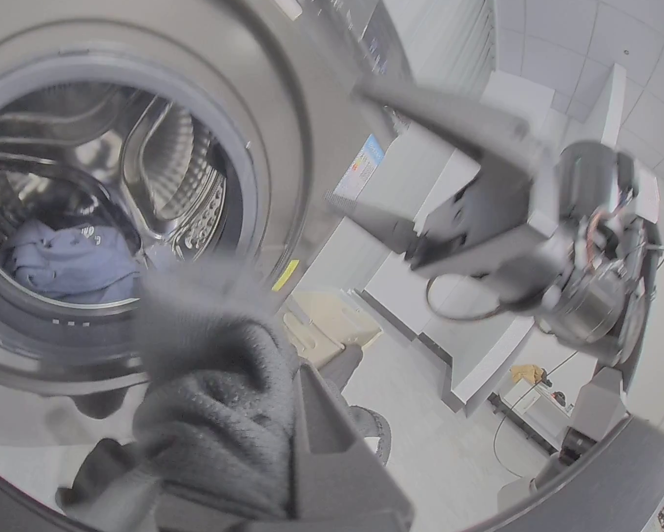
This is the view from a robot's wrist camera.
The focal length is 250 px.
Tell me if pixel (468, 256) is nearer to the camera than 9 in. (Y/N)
Y.
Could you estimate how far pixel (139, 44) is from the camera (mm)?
Maybe 94 mm.
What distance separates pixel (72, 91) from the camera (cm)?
Roughly 19.6 cm from the viewpoint.
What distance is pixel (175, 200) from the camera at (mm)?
Approximately 472 mm.
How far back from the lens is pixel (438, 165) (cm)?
Looks like 216.4 cm.
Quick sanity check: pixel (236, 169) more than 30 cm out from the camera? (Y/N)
N.
